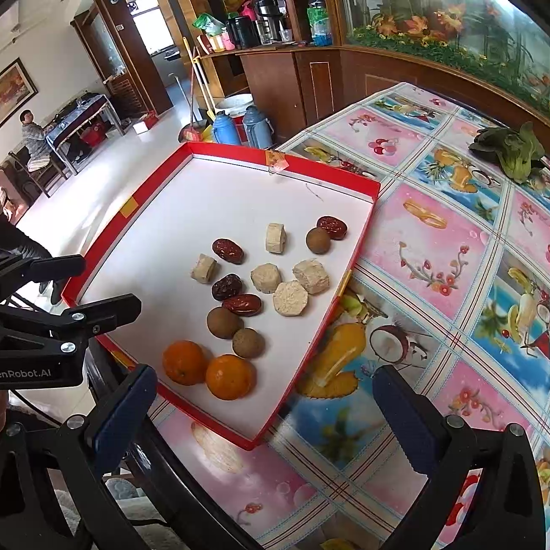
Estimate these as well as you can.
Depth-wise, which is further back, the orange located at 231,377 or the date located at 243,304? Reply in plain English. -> Comparing the date located at 243,304 and the orange located at 231,377, the more distant object is the date.
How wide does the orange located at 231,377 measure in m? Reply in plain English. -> The width of the orange located at 231,377 is 0.034 meters.
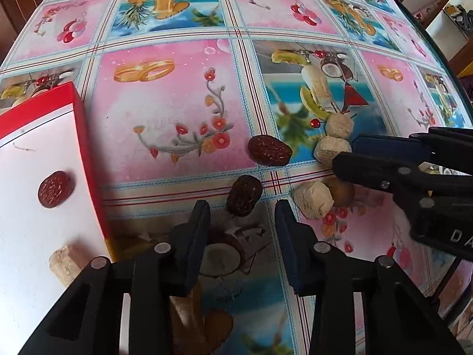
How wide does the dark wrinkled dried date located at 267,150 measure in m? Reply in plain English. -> The width of the dark wrinkled dried date located at 267,150 is 0.020 meters.
